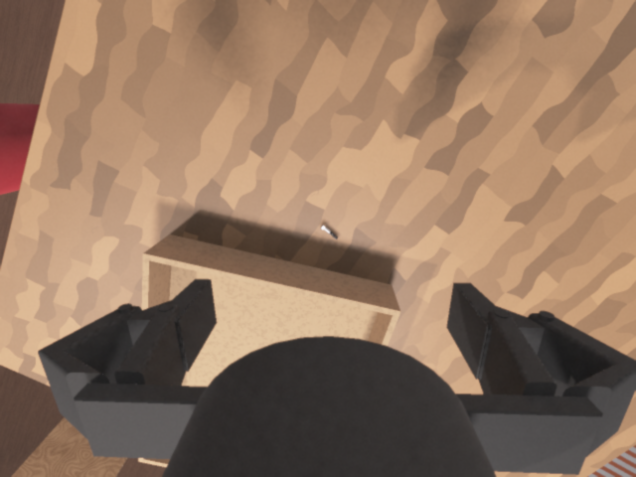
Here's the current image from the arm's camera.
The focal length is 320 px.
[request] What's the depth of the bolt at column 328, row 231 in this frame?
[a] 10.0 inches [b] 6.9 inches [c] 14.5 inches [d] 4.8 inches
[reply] [a]
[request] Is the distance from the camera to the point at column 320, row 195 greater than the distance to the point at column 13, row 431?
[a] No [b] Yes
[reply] [a]
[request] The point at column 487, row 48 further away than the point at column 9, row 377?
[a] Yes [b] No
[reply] [b]
